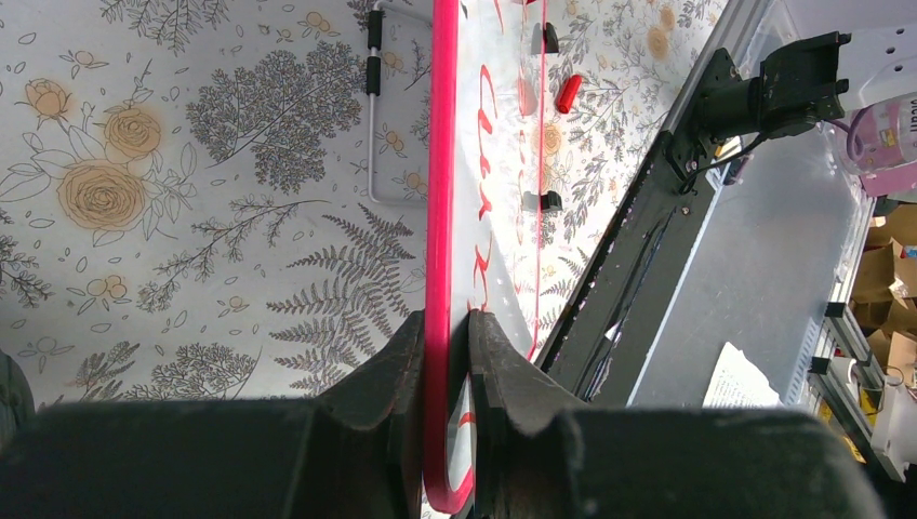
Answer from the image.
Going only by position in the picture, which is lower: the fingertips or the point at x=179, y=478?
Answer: In the picture, the point at x=179, y=478 appears lower than the fingertips.
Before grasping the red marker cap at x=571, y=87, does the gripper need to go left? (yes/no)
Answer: No.
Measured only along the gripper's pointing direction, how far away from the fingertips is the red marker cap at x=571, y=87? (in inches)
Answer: The red marker cap at x=571, y=87 is 13.4 inches ahead.
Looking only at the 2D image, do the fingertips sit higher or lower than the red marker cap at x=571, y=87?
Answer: The fingertips are lower in the 2D image.
